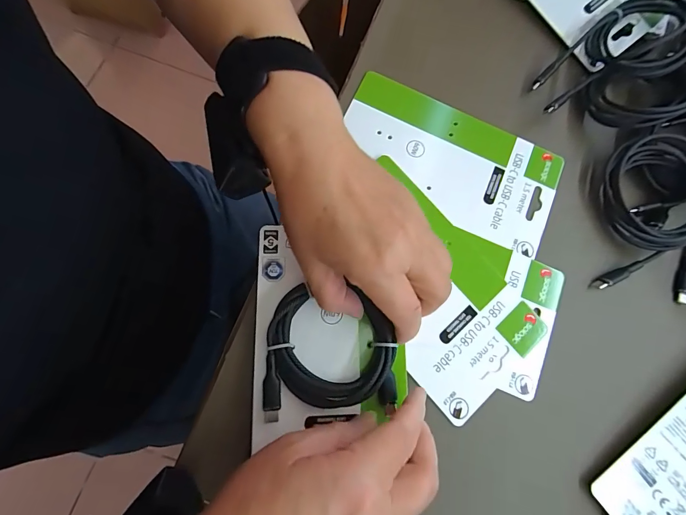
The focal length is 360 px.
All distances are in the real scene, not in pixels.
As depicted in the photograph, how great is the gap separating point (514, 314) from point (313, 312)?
0.147 meters

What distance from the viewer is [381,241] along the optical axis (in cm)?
18.4

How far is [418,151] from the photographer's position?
0.285 metres

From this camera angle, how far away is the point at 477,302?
0.261 meters

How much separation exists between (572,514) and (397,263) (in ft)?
0.687

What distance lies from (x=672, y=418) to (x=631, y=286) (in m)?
0.093

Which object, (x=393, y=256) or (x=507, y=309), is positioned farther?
(x=507, y=309)

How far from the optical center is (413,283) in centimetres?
19.9

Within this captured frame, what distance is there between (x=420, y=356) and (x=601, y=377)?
0.136m

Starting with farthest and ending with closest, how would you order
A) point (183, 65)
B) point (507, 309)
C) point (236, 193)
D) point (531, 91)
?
point (183, 65) → point (531, 91) → point (507, 309) → point (236, 193)

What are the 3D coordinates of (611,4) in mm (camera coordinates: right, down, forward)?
(240, -226, 319)

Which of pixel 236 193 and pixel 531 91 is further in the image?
pixel 531 91

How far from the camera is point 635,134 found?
28.4cm

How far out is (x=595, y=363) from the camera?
0.869ft

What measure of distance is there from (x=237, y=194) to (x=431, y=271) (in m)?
0.134

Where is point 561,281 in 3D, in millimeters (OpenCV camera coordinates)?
(165, 18, 270)

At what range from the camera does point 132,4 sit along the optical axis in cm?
104.7

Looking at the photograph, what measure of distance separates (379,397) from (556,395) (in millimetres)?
140

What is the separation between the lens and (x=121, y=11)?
105.8cm

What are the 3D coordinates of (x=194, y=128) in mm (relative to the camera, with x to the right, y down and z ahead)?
(-489, -423, 1175)

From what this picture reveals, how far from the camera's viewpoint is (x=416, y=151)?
0.935 ft

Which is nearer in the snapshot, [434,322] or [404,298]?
[404,298]

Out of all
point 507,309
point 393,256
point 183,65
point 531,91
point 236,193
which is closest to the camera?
point 393,256
